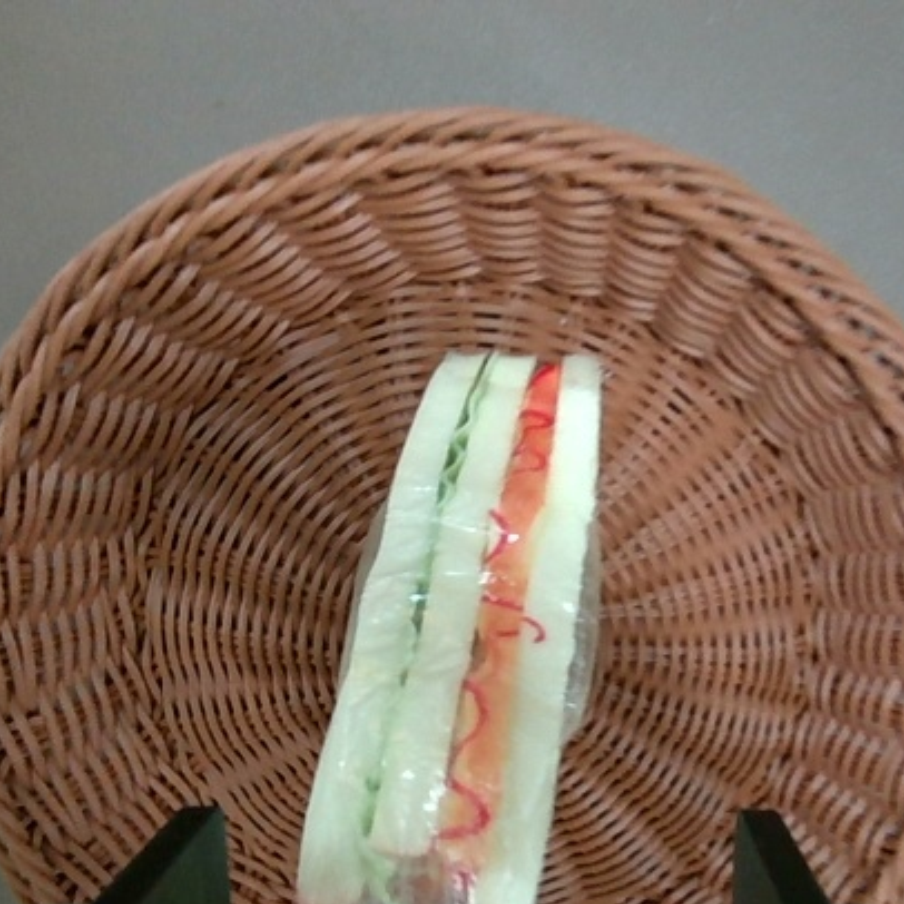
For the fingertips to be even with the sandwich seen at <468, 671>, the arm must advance 28 millimeters.
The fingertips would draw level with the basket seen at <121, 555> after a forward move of 114 millimeters.
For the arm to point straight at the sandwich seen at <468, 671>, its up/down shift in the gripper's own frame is 21 millimeters up.
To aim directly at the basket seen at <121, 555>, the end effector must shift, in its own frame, up.
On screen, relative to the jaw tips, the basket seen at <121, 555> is higher.
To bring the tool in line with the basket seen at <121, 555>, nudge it left.
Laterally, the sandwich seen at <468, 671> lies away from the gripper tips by 6 millimeters left.
